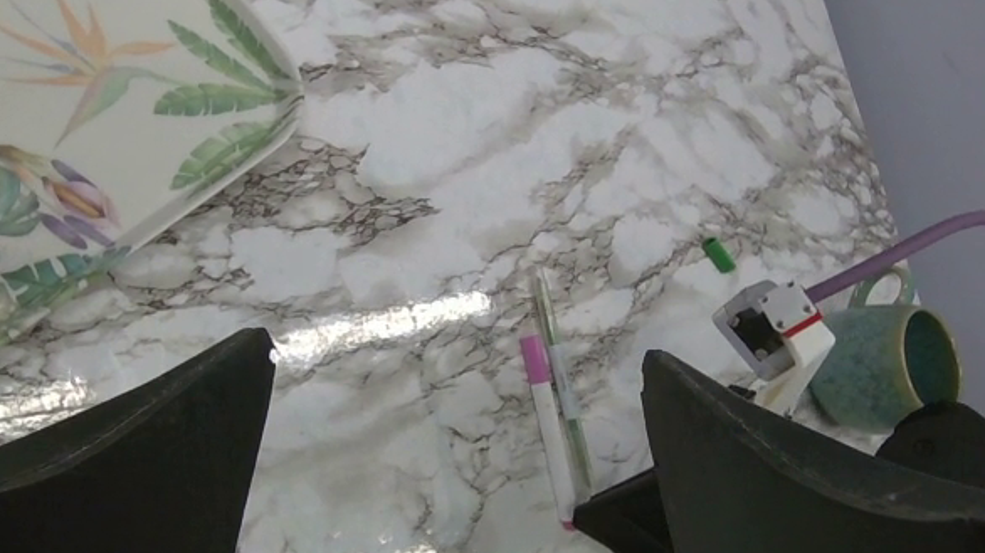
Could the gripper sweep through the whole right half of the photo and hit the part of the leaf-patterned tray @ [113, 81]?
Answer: No.
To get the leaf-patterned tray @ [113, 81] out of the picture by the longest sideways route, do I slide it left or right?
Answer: Right.
